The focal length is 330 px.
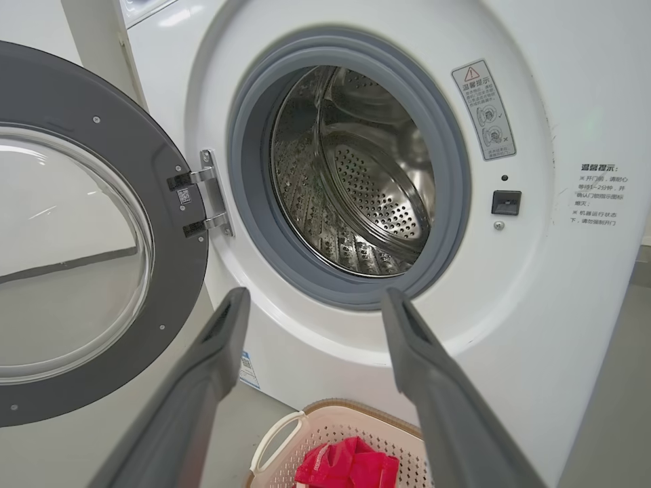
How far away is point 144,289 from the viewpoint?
468mm

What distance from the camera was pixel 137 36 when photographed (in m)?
0.486

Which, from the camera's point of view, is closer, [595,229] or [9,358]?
[595,229]

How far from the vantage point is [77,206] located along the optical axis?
15.99 inches

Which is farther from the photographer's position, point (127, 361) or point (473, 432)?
point (127, 361)

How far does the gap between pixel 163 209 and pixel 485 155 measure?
414mm

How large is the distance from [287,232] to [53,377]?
0.403m

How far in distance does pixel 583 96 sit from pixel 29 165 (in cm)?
54.3

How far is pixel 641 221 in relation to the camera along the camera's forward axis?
0.255 metres

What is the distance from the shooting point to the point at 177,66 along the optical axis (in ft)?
1.516

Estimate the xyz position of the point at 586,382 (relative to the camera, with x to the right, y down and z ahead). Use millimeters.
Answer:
(249, 132, 317)

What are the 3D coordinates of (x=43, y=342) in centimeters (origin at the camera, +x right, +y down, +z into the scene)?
(-38.0, 13.1, 40.5)

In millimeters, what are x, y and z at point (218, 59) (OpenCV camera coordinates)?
(-141, -238, 438)

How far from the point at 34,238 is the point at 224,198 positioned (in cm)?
25.7

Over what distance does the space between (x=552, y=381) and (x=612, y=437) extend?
1.327 ft

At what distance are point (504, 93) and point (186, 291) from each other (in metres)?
0.483

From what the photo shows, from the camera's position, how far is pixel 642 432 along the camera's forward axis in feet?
1.852

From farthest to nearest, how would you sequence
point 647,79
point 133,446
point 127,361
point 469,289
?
point 127,361 → point 469,289 → point 647,79 → point 133,446

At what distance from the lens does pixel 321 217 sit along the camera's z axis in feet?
2.578

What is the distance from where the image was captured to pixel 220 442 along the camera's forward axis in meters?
0.627

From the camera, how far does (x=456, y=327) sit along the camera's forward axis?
392 millimetres

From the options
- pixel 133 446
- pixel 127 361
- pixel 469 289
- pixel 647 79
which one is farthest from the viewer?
pixel 127 361
